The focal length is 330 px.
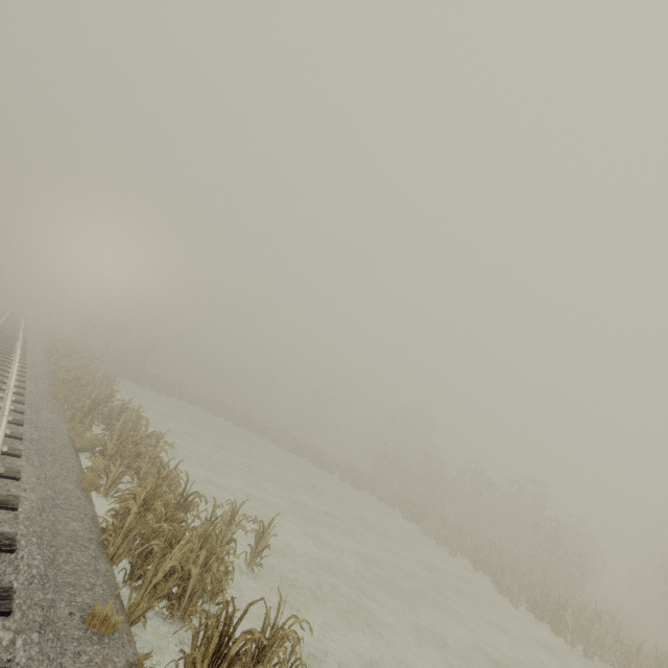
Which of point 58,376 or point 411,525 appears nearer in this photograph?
point 58,376

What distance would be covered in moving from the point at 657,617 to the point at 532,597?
944 inches

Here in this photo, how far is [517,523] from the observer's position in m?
32.9

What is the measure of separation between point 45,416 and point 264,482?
42.2 ft

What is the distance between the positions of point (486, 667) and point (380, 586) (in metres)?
3.85

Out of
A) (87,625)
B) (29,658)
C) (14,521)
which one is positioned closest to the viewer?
(29,658)

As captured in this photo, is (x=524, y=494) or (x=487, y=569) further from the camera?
(x=524, y=494)

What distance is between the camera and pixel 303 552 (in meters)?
12.5

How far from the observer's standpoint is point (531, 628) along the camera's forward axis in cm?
1496

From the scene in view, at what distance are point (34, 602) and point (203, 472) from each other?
14.2 m

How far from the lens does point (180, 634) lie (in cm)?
592

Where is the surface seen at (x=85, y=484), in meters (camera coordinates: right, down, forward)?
(-5.95, 3.60, 7.98)

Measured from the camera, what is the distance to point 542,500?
105 feet

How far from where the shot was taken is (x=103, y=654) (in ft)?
12.9

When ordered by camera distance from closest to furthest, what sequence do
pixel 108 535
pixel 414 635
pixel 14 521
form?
pixel 14 521, pixel 108 535, pixel 414 635

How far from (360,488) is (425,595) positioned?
62.8ft

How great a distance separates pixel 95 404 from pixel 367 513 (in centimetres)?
2073

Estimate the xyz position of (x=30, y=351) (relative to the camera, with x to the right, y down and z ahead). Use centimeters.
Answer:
(-2062, 117, 2272)

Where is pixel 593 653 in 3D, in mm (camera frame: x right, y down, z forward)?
(10241, 12631, 13188)

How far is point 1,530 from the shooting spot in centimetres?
482

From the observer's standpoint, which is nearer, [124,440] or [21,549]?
[21,549]

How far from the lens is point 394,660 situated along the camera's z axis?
26.9 feet
